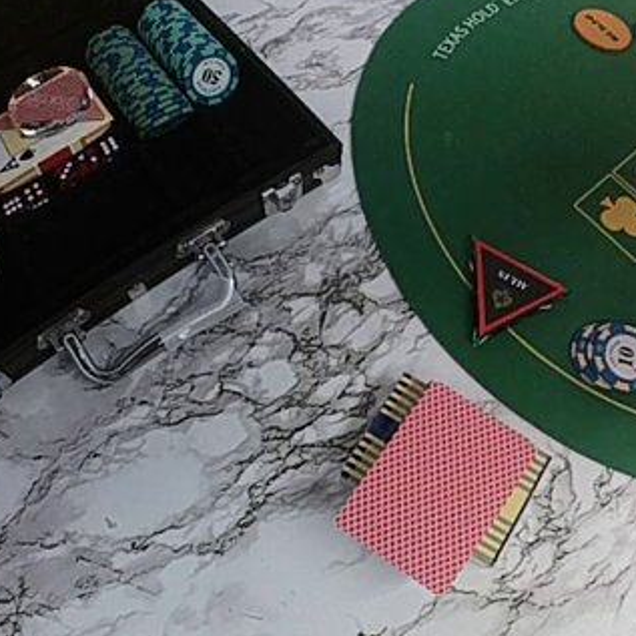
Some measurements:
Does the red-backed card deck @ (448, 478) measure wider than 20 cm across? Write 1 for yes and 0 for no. 0
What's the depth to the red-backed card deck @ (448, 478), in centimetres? 32.1 cm.
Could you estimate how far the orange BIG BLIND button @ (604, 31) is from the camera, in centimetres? 47.8 cm.
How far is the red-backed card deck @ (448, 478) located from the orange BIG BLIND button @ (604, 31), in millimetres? 395 mm.
